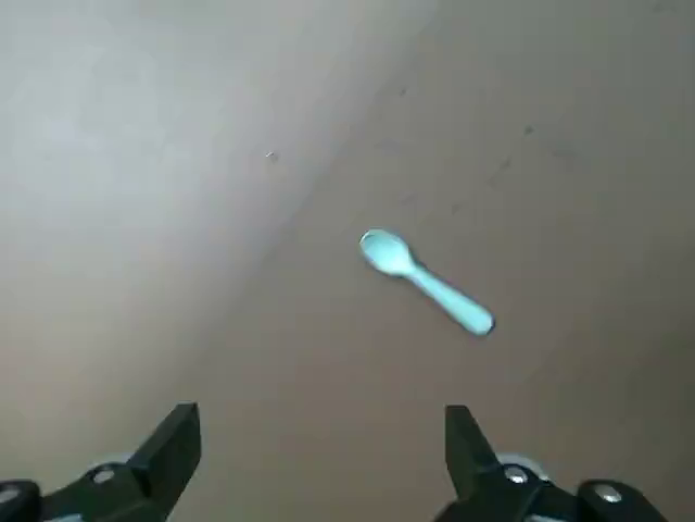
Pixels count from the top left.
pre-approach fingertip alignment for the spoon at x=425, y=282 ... Right 8.4 centimetres, then up 0.4 centimetres
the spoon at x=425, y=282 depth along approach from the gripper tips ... 26.8 centimetres
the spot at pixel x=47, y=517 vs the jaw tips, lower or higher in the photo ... Lower
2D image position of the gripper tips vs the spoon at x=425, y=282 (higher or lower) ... Lower
